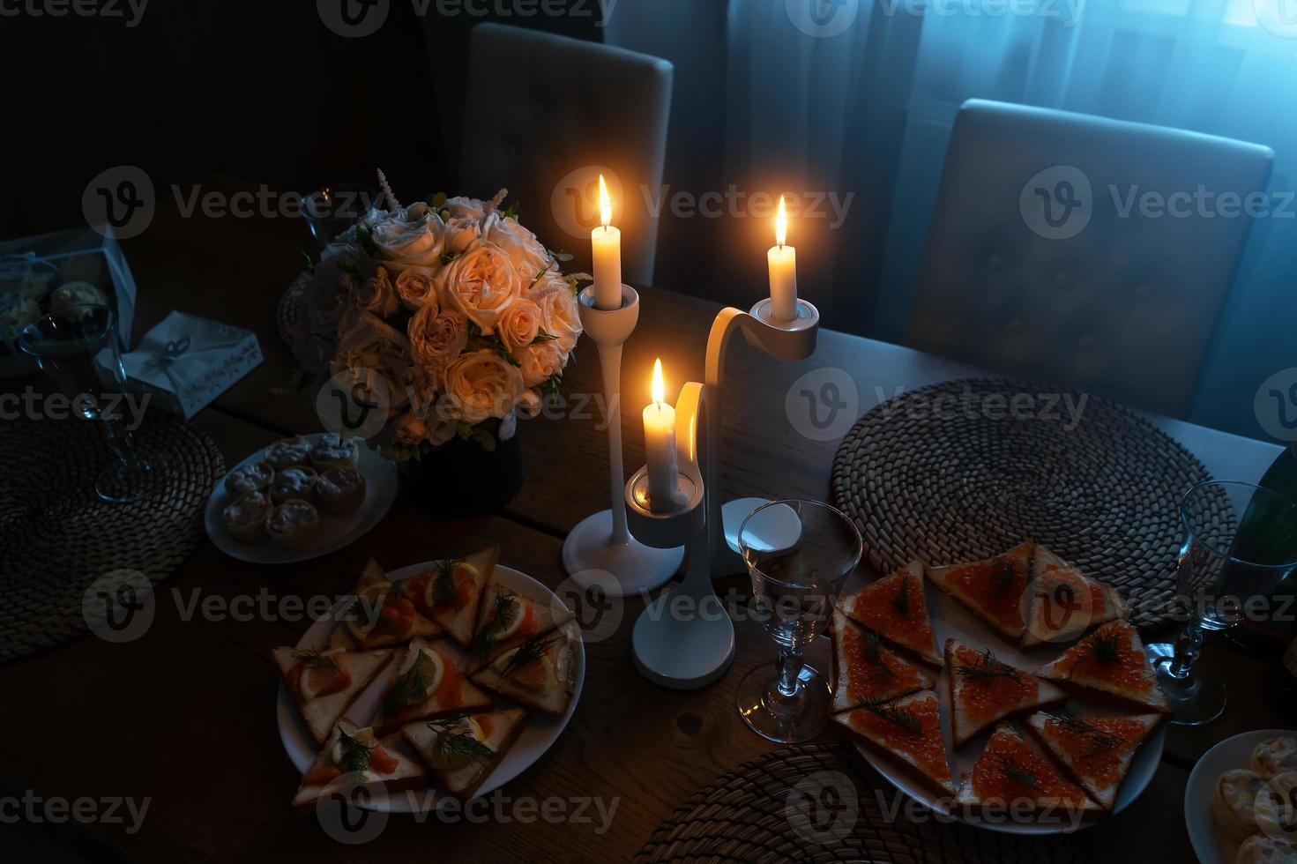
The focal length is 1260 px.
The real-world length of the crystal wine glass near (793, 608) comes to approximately 18.8 cm.
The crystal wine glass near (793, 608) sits 92.2 cm from the camera.
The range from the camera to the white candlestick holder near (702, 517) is 99.6 cm.
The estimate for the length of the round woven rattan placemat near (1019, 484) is 36.3 cm.
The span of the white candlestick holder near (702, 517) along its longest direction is 31.1 cm.
